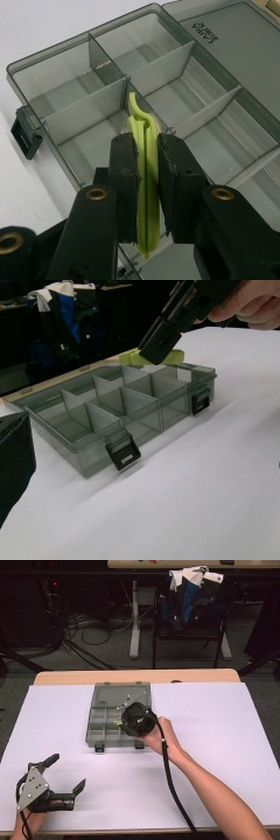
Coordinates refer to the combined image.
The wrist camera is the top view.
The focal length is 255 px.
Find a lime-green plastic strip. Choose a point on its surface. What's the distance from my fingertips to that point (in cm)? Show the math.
Where the fingertips would meet: pixel (144, 154), depth ≈ 11.2 cm
Lime-green plastic strip: pixel (142, 145), depth ≈ 9.2 cm
Ahead = object depth - fingertip depth = 9.2 - 11.2 = -2.0 cm
Right of the fingertips ≈ -0.2 cm
Down from the fingertips ≈ -0.5 cm
Total distance = sqrt(ahead^2 + right^2 + down^2) = sqrt((-2.0)^2 + (-0.2)^2 + (-0.5)^2) = 2.1 cm
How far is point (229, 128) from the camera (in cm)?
20.5
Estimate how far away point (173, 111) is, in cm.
20.9
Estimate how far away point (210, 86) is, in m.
0.208
